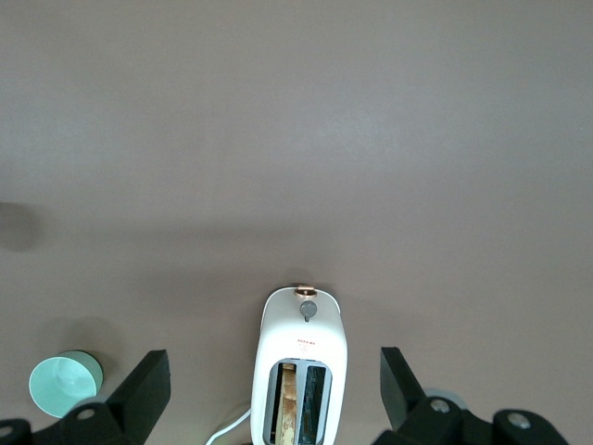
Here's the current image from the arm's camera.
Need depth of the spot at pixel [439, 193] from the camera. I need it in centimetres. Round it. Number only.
61

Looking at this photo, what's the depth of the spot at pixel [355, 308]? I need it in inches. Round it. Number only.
26

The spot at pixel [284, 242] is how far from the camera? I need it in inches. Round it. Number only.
25

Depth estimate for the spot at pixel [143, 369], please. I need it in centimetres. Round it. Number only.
13

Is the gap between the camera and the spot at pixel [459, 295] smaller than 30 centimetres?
No.

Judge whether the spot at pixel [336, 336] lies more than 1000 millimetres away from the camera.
No.

